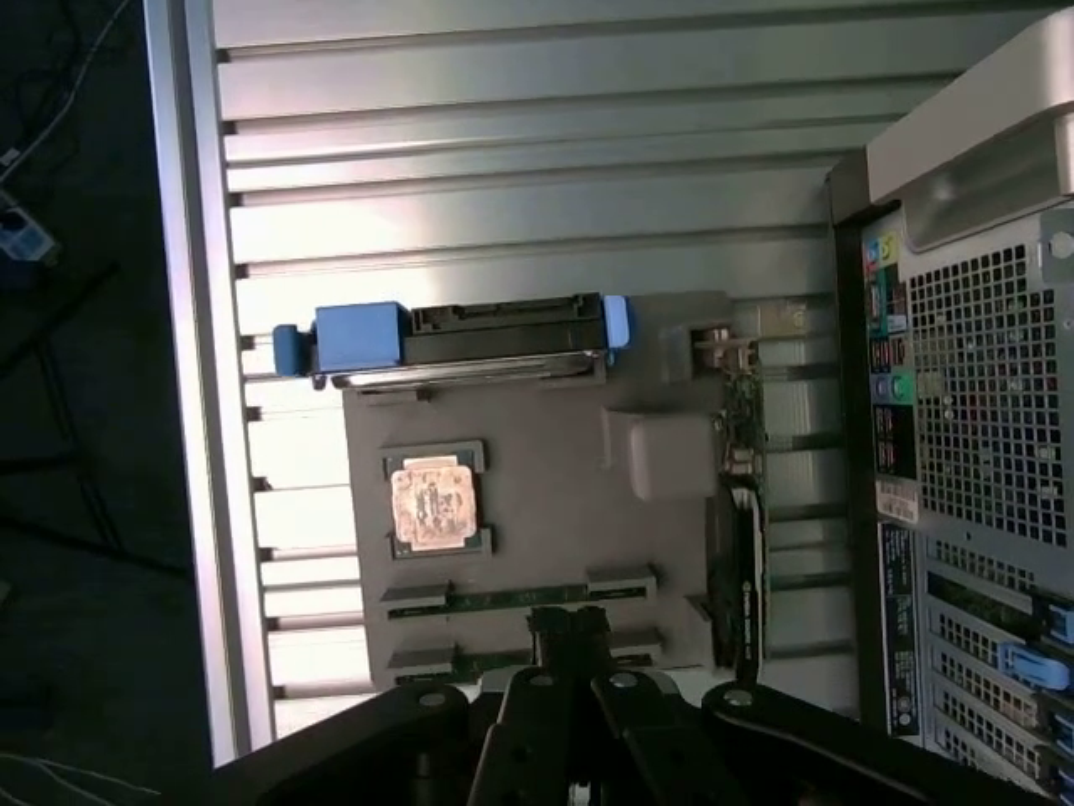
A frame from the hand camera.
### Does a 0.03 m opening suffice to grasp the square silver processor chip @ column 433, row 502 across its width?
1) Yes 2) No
2

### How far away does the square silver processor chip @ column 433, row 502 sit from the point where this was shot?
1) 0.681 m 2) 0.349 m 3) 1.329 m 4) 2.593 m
2

